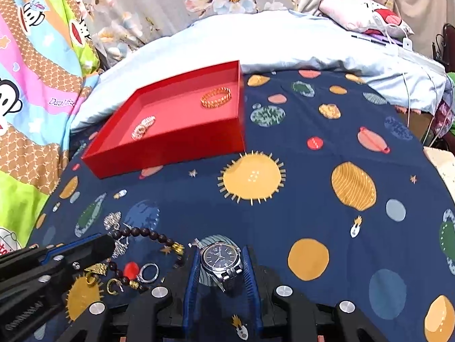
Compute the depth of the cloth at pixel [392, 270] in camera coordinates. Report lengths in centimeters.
approx. 12.2cm
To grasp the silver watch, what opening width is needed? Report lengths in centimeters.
approx. 2.3cm
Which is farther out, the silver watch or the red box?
the red box
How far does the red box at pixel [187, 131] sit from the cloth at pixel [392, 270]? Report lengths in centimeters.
approx. 24.2cm
